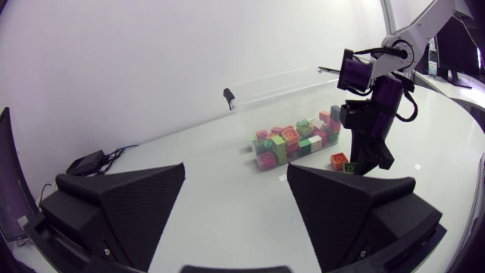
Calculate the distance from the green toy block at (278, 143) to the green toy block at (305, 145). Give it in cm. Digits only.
7.4
